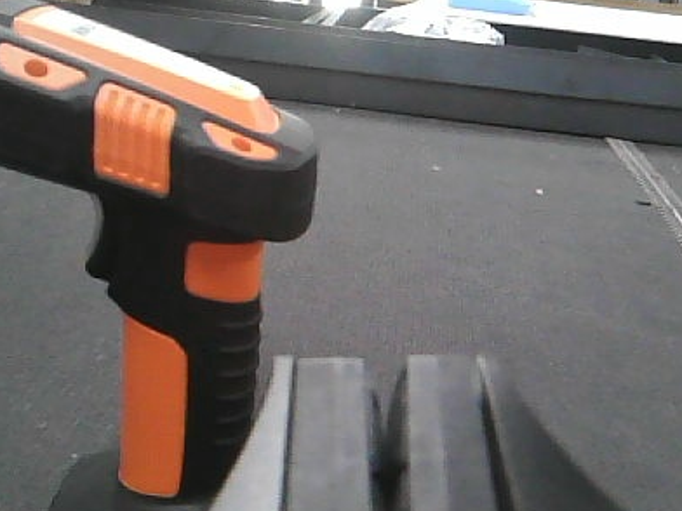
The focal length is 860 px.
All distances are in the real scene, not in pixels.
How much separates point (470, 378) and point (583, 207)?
2.029ft

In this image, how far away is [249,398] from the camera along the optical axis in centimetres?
30.1

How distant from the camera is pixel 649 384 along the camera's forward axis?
457 millimetres

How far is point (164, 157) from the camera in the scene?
243 mm

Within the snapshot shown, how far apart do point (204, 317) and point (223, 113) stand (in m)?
0.068

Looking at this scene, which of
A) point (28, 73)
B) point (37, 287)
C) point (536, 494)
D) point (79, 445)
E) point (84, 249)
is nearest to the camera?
point (536, 494)

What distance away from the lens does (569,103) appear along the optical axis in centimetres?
89.8

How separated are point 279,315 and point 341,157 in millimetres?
299

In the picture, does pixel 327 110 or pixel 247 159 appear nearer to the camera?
pixel 247 159

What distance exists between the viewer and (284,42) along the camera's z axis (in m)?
0.907

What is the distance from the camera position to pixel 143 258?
0.273 meters

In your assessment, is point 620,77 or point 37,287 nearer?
point 37,287

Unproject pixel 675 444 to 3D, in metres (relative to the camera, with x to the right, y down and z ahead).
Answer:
(0.158, 0.089, 0.409)

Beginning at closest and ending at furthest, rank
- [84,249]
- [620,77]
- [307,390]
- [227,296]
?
[307,390] < [227,296] < [84,249] < [620,77]

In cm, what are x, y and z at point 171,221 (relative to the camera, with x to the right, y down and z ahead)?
(-5.1, -1.0, 26.4)

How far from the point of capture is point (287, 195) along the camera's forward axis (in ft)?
0.824

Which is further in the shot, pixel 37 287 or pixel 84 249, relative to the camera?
pixel 84 249

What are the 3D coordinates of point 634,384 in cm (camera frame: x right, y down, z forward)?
(15.4, 6.8, 45.5)

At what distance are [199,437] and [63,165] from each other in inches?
4.16

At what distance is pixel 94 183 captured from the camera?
0.814 feet

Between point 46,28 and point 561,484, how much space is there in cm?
21.1

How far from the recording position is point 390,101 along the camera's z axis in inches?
36.17

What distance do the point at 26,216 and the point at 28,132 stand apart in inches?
14.53
